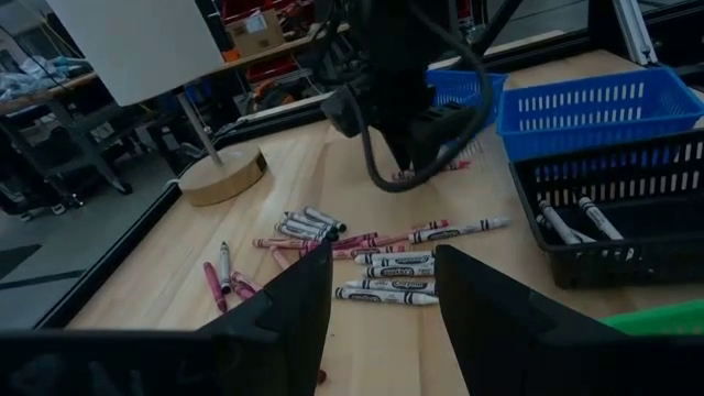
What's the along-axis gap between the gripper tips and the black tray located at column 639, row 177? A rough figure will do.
0.18 m
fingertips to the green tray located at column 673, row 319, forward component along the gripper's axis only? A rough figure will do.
0.04 m
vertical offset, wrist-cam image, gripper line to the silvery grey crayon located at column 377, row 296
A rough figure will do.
down: 0.11 m
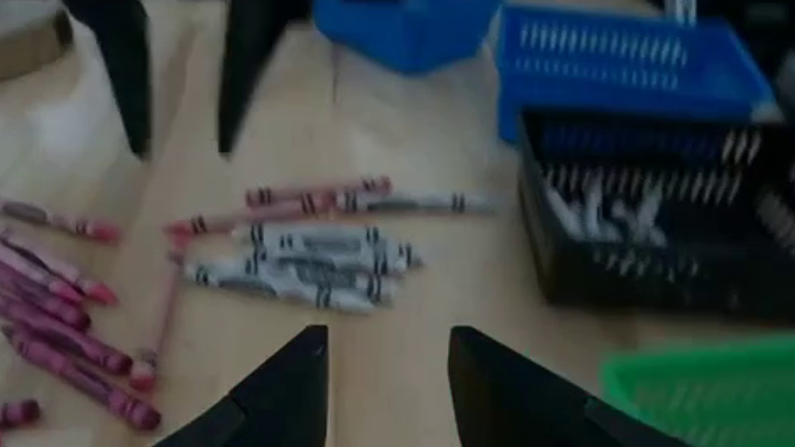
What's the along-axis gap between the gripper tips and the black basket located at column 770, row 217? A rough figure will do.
0.18 m
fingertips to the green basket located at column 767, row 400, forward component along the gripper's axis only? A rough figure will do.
0.07 m
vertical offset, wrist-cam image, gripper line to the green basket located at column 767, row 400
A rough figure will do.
down: 0.06 m
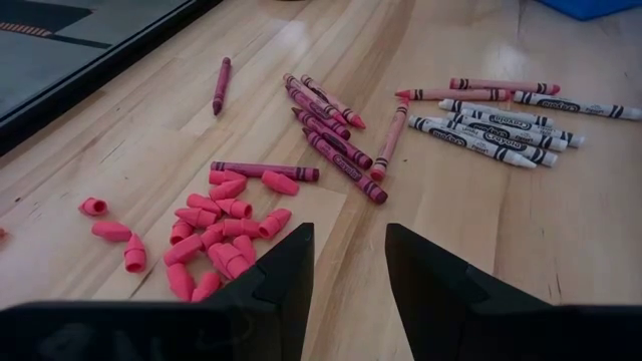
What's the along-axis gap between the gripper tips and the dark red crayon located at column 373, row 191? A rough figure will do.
0.10 m
